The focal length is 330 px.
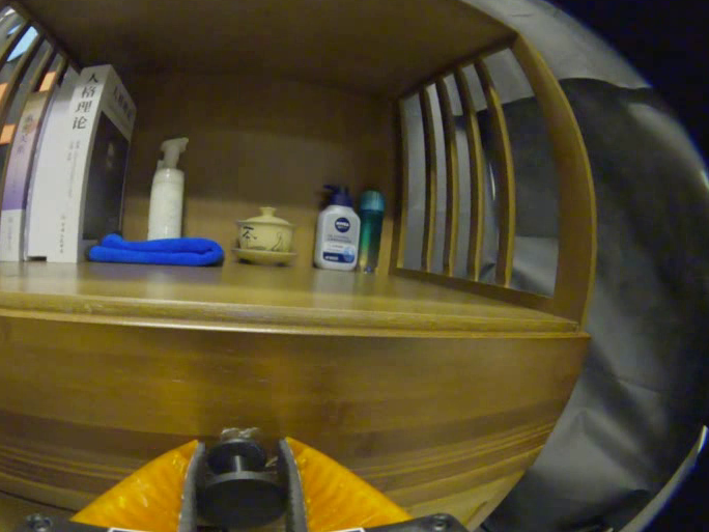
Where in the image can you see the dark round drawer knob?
[238, 490]

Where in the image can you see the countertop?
(218, 291)

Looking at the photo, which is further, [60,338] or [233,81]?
[233,81]

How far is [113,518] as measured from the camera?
0.154ft

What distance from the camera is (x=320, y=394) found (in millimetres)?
136

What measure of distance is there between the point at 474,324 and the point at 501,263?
18.2 centimetres

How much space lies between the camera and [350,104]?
1.701 feet

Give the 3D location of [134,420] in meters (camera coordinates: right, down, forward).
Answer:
(-0.090, 0.075, 0.104)

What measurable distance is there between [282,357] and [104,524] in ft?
0.327

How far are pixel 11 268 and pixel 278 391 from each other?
25.1 centimetres

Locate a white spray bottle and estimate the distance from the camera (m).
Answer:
(167, 194), 0.373 m

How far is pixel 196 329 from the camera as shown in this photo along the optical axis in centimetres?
11.5

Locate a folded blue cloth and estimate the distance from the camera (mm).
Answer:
[158,250], 290 mm

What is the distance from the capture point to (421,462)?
0.165m

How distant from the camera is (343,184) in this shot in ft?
1.698

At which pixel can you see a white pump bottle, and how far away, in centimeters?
(337, 230), 48.0 centimeters

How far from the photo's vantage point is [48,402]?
0.286 feet

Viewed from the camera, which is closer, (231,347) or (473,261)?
(231,347)

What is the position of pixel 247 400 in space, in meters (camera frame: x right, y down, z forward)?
(-0.043, 0.065, 0.124)

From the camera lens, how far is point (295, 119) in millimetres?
483

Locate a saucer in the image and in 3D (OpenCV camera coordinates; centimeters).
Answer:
(263, 257), at (-11.0, -1.3, 40.0)

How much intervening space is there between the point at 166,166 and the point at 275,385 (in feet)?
1.310

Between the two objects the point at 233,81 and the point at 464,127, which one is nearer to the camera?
the point at 464,127
